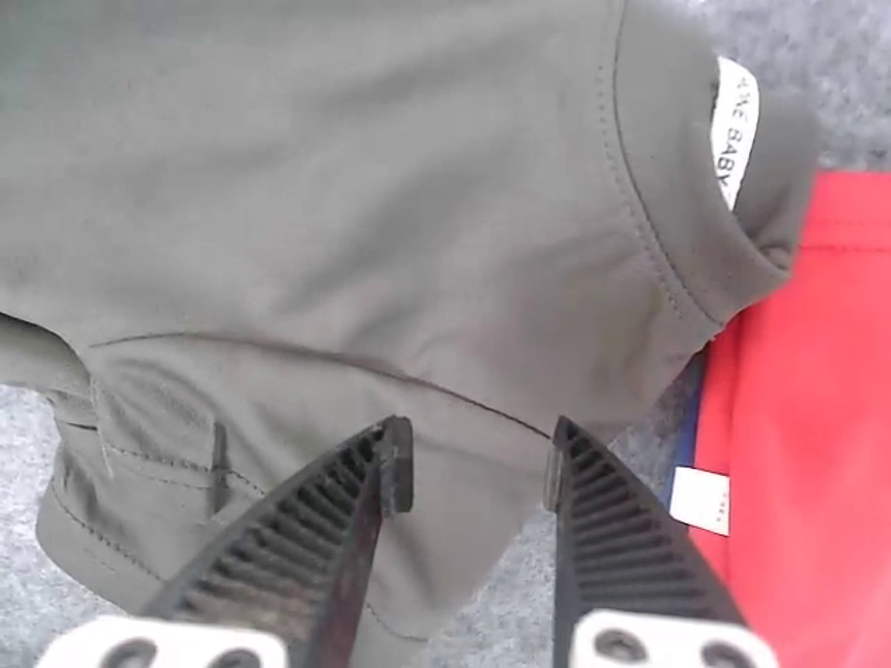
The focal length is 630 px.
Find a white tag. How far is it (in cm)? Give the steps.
Position in the image: (700, 494)
Endpoints: (698, 527), (706, 472)
Apparent size = sqrt((706 - 698)^2 + (527 - 472)^2) = 56 px
Real size: about 1.4 cm
Depth = focal length * real size / apparent size = 630 * 1.4 / 56 = 15.8 cm
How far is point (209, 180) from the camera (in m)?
0.156
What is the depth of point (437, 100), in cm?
15.4
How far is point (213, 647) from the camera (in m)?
0.070
